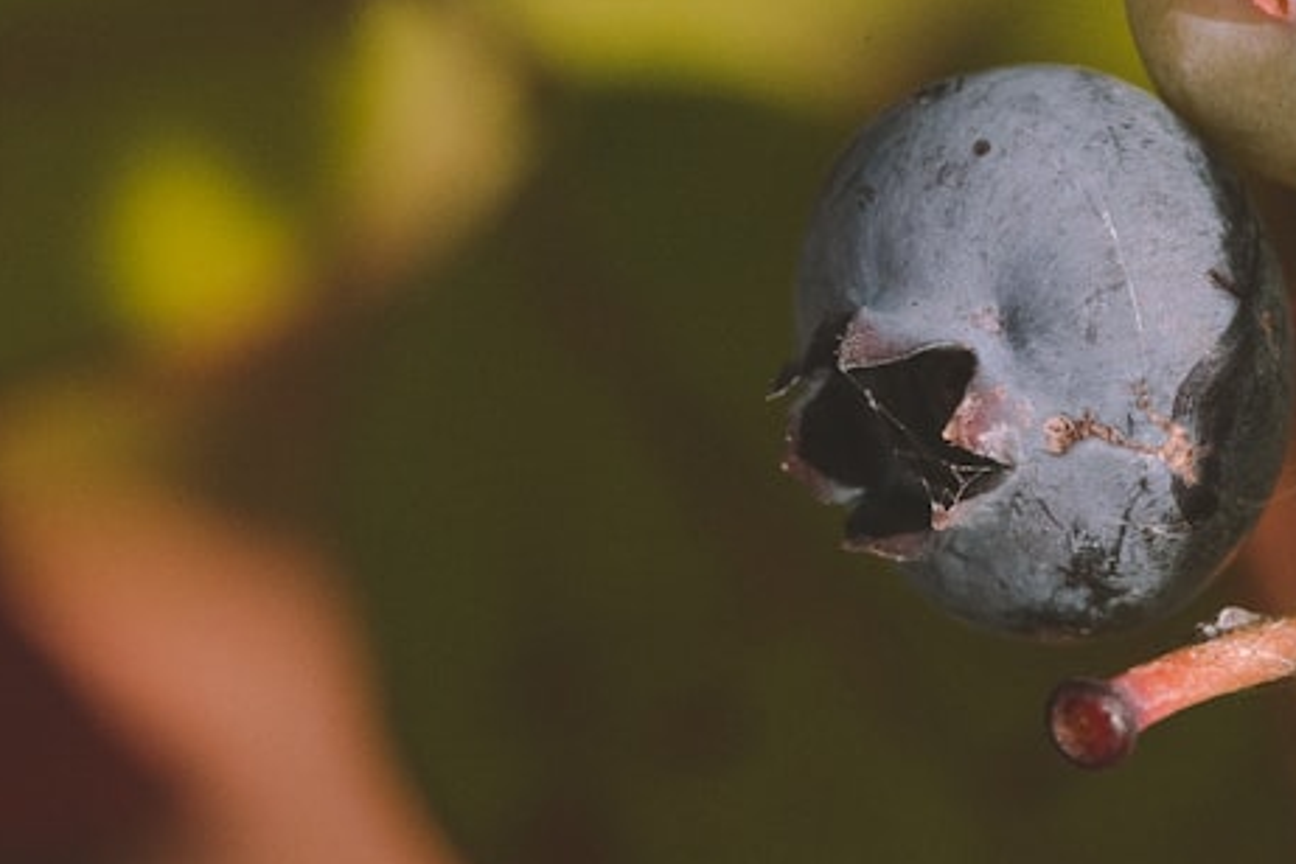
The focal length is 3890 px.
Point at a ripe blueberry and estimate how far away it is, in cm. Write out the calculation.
Location: (1042, 349)
Opposite edges: (980, 74), (1098, 629)
Size in pixels = sqrt((1098 - 980)^2 + (629 - 74)^2) = 567 px
True size ≈ 1.3 cm
Depth = focal length * true size / size in pixels = 3890 * 1.3 / 567 = 8.9 cm
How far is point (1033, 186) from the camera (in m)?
0.09
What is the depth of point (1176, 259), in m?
0.09
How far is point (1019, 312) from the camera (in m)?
0.09
